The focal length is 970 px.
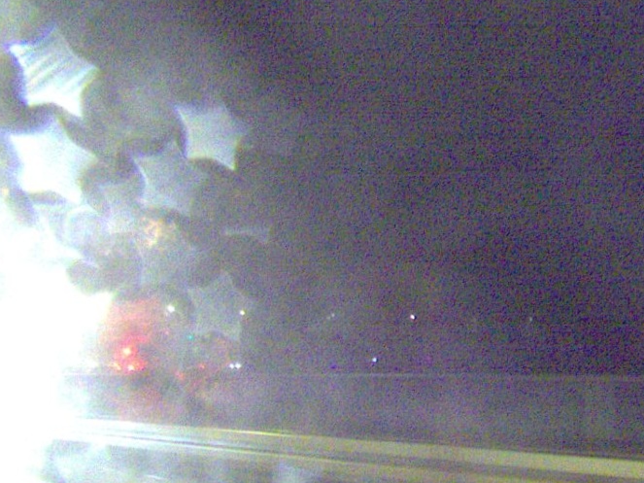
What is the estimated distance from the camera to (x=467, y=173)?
239cm

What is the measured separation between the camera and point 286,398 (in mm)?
14740

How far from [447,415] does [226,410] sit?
18.0 feet

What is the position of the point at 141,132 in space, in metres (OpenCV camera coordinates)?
(-0.46, -0.27, 2.72)

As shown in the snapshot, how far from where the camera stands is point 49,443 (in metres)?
15.0

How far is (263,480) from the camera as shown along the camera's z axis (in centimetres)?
1075

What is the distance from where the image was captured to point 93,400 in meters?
21.0

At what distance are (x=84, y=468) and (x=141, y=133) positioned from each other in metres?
11.3

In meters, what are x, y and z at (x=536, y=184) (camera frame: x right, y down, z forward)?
(0.46, -0.12, 2.06)

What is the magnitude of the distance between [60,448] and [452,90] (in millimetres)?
14830

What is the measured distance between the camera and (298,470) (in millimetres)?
9403

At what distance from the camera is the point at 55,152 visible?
3.10 meters

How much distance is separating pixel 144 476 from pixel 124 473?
722 millimetres

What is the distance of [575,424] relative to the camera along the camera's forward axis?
10.1 metres

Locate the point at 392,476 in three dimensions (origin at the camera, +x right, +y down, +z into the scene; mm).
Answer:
(573, 1881, 7917)

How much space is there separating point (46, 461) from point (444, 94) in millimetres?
13409

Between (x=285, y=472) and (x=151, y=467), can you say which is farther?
(x=151, y=467)

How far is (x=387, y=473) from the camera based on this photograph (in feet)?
26.1

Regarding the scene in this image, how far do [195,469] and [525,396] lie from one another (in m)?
4.23
